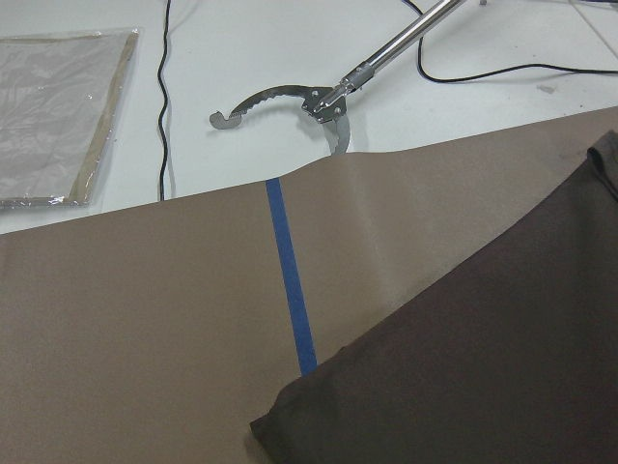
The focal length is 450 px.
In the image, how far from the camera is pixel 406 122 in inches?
18.99

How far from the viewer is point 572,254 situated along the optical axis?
0.889 feet

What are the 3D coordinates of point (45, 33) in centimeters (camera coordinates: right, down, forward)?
(-36.2, -27.6, 61.3)

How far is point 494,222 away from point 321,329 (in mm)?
134

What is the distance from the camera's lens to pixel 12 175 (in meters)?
0.474

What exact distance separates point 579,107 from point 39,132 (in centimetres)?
59.2

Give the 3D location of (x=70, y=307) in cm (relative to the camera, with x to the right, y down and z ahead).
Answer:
(-15.4, 4.7, 28.9)

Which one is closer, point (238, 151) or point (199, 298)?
point (199, 298)

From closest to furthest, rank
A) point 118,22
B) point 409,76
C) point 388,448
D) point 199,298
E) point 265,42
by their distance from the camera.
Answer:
1. point 388,448
2. point 199,298
3. point 409,76
4. point 265,42
5. point 118,22

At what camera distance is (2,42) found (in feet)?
1.987

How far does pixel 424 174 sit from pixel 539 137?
9.0 centimetres

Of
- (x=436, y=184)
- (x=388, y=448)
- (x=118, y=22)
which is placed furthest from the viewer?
(x=118, y=22)

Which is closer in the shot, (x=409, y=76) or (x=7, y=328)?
(x=7, y=328)

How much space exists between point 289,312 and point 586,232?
0.624ft

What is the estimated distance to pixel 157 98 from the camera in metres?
0.533

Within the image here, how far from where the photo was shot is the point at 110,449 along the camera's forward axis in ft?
0.802

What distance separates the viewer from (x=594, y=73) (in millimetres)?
496

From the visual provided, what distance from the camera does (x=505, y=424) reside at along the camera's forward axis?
22.7 cm

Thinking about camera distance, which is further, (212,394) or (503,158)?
(503,158)

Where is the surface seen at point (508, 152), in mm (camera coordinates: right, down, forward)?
(142, -59, 321)

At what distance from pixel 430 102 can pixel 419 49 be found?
0.290 ft

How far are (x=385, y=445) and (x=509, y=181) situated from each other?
0.193 m

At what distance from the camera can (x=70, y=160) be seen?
478mm
